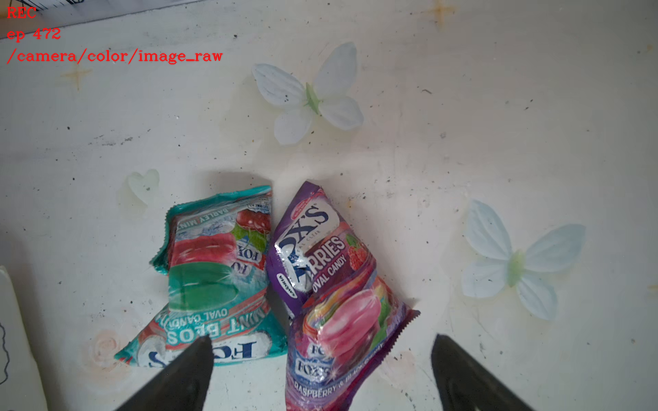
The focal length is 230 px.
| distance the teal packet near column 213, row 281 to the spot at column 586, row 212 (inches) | 12.7 |
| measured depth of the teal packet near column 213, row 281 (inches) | 6.5 |
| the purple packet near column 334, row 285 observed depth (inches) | 5.8 |
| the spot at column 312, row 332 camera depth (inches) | 5.6 |
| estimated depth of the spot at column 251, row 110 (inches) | 9.1 |
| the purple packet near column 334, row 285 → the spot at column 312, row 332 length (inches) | 1.2 |
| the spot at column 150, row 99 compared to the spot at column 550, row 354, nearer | spot at column 550, row 354 |
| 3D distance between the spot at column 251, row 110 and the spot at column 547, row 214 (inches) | 11.6 |
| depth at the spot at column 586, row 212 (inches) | 8.2 |
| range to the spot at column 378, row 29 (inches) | 8.9 |
